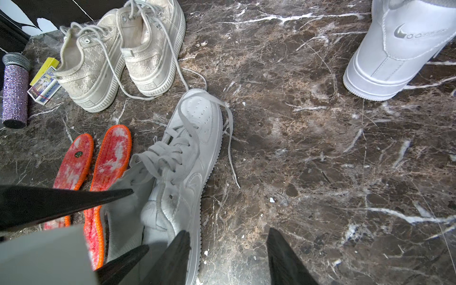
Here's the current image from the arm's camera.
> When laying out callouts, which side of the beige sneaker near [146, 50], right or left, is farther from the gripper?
Left.
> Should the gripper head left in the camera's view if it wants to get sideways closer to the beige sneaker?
Yes.
